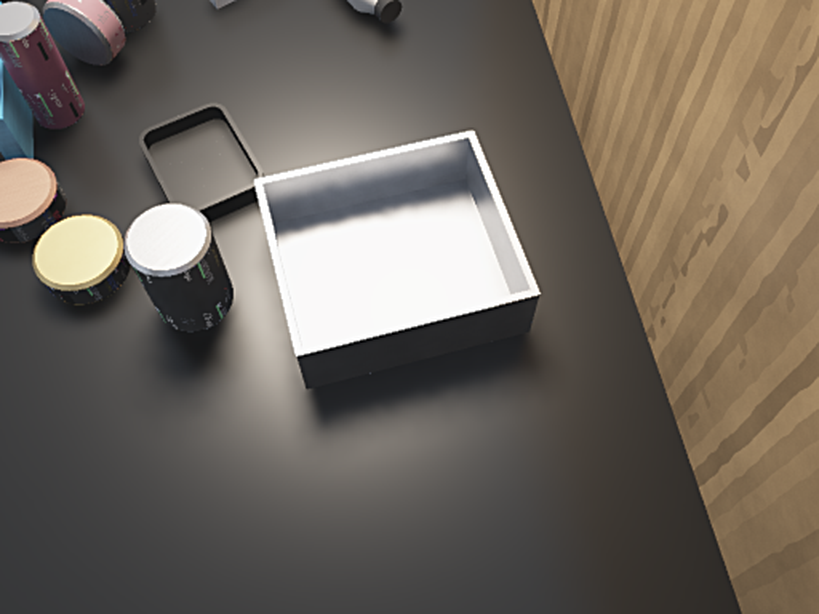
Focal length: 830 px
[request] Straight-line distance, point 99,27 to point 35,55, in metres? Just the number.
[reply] 0.10
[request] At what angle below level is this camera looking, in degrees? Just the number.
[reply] 62
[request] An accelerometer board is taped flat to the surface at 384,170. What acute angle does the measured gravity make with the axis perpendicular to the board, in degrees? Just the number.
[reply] 90
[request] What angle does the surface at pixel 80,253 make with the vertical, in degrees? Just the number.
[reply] 90
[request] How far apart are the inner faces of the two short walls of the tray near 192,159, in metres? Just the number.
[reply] 0.12
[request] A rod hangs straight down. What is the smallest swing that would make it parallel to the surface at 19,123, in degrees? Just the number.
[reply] 0
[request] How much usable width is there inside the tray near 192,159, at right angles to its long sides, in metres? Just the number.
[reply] 0.09
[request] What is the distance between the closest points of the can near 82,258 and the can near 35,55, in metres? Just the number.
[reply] 0.14
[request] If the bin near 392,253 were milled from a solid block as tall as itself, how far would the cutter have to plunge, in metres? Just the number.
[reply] 0.07
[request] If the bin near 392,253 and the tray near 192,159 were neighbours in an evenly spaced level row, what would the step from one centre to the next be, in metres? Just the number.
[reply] 0.24
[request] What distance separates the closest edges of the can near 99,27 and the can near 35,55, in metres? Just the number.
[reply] 0.04
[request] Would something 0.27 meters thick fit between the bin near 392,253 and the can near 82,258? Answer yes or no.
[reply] no
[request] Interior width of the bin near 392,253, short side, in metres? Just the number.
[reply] 0.18
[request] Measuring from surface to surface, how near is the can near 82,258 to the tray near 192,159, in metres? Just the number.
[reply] 0.06
